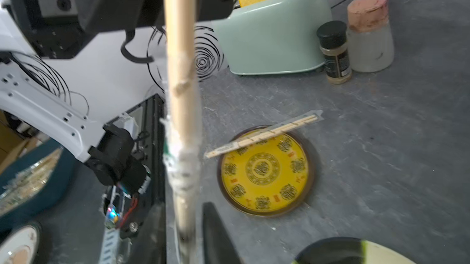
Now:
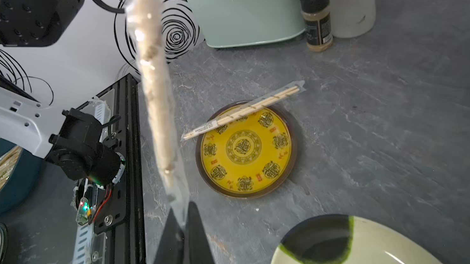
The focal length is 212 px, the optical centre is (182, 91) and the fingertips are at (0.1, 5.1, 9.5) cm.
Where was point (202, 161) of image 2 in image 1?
[223, 179]
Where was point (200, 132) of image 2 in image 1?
[221, 152]
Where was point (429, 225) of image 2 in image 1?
[443, 257]
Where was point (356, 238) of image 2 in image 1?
[369, 262]
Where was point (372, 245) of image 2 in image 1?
out of view
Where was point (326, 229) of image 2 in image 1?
[339, 250]
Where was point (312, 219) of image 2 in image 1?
[326, 240]
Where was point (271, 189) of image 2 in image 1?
[287, 209]
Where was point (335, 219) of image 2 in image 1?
[349, 242]
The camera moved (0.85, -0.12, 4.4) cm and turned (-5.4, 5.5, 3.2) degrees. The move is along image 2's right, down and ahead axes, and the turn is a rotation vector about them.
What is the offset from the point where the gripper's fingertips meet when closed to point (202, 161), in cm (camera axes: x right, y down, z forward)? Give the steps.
Match in image 1: (223, 179)
Lens distortion: small
With the camera's turn undone = (223, 179) rotated by (5.4, -5.5, -3.2) degrees = (205, 154)
Disparity in y = 154 - 161 = -7 px, too small to triangulate
Estimated depth: about 34.0 cm
Right of the camera: about 3.2 cm
Down from the camera: about 10.3 cm
Offset = (right, down, depth) - fingertips = (3.2, 10.3, 34.0) - (0.1, 5.1, 9.5) = (3.1, 5.2, 24.5) cm
Would closing now pinch that exact spot? no
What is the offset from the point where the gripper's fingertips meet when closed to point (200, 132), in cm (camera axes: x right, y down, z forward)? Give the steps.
Match in image 1: (221, 152)
Lens distortion: small
With the camera's turn undone = (221, 152) rotated by (5.4, -5.5, -3.2) degrees = (202, 129)
Disparity in y = 129 - 132 = -3 px, too small to triangulate
Estimated depth: about 36.3 cm
Right of the camera: about 3.0 cm
Down from the camera: about 6.4 cm
Offset = (right, down, depth) - fingertips = (3.0, 6.4, 36.3) - (0.1, 5.1, 9.5) = (2.9, 1.3, 26.8) cm
Would closing now pinch that exact spot? no
